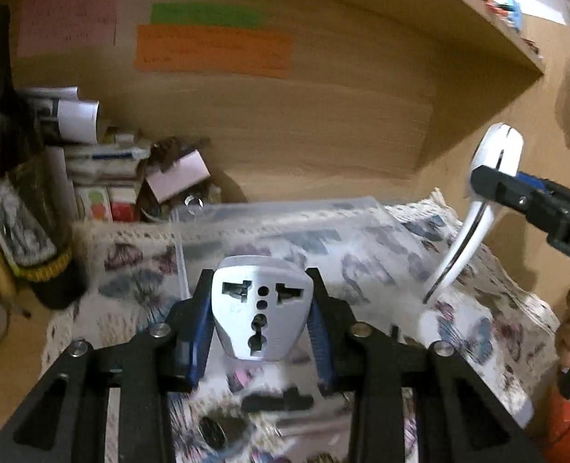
At what distance from the camera does the butterfly cloth @ column 133, row 258 appear? Use millimeters.
Answer: Somewhere near 284mm.
